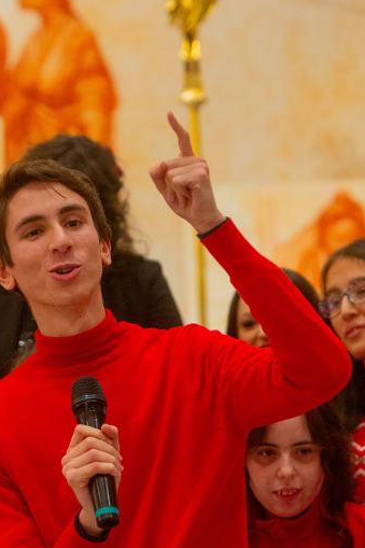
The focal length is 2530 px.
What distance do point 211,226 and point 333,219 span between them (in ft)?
50.2

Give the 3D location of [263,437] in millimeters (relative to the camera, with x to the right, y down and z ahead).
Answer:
(176, 356, 5490)

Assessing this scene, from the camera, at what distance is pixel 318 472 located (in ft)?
18.1

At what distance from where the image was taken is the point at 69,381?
411 cm

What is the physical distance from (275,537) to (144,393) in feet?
5.08

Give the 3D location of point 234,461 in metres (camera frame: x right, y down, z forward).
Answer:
(0.08, 0.30, 4.02)

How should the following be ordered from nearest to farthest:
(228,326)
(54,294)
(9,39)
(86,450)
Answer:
(86,450) < (54,294) < (228,326) < (9,39)

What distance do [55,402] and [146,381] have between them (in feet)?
0.50

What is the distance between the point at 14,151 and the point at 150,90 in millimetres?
1249

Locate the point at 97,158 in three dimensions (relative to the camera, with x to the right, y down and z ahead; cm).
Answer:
(-22, -30, 658)

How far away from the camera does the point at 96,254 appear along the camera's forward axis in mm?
4157

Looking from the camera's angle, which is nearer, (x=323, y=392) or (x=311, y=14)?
(x=323, y=392)

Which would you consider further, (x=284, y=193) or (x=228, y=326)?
(x=284, y=193)

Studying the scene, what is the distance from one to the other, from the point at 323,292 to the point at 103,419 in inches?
136

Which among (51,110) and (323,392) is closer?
(323,392)

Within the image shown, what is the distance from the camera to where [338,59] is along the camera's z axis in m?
19.4

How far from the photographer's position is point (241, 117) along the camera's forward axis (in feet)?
62.0

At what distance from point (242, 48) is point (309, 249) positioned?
159cm

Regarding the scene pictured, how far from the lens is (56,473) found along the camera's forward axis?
3994 mm

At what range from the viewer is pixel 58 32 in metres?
17.7

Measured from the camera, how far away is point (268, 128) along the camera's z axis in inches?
748

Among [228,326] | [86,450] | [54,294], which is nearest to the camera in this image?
[86,450]

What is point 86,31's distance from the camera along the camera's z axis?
1787 cm
